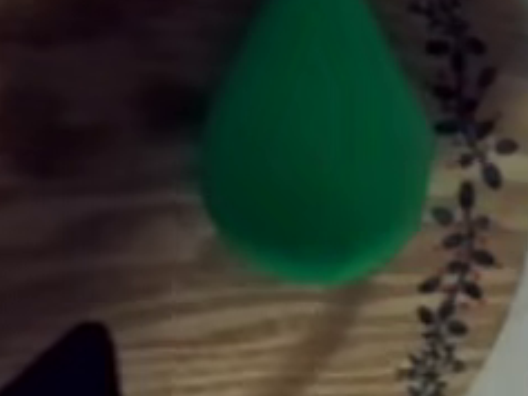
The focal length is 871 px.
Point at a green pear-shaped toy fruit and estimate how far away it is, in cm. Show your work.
Location: (315, 145)
Edges: (262, 270), (380, 33)
Span in pixels = √((380 - 262)² + (270 - 33)²) = 265 px
Physical span ≈ 6.6 cm
Depth = focal length × physical span / span in pixels = 871 × 6.6 / 265 = 21.7 cm
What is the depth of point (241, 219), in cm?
21.1
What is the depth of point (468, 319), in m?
0.27
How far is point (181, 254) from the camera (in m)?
0.25
